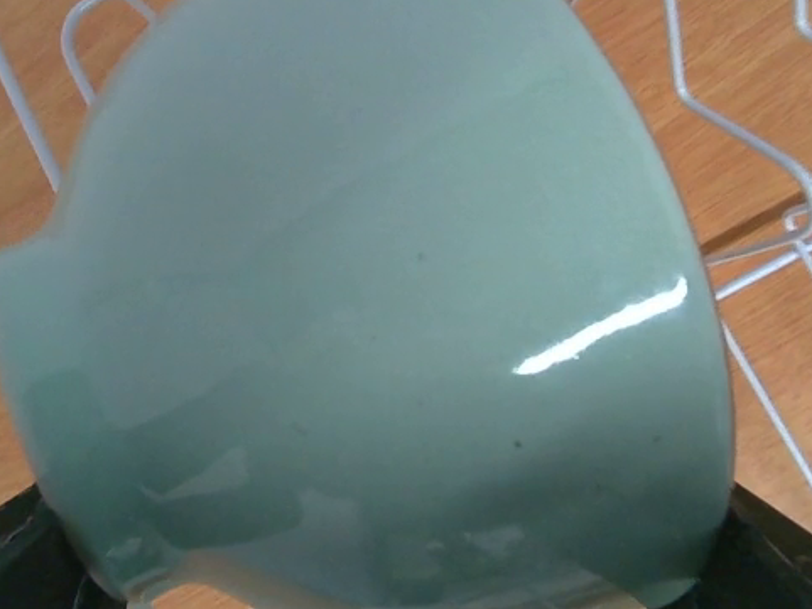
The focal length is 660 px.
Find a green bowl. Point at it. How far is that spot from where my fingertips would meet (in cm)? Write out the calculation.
Where the fingertips would meet: at (389, 487), depth ~ 9.5 cm
Green bowl: at (375, 292), depth ~ 6.3 cm
Forward = object depth - fingertip depth = 6.3 - 9.5 = -3.2 cm
Right of the fingertips ~ -0.2 cm
Down from the fingertips ~ -3.0 cm
Total distance = sqrt(forward**2 + right**2 + down**2) = sqrt((-3.2)**2 + (-0.2)**2 + (-3.0)**2) = 4.4 cm
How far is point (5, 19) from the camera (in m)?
0.277
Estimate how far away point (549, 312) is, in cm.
6.2
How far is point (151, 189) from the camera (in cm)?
7.0
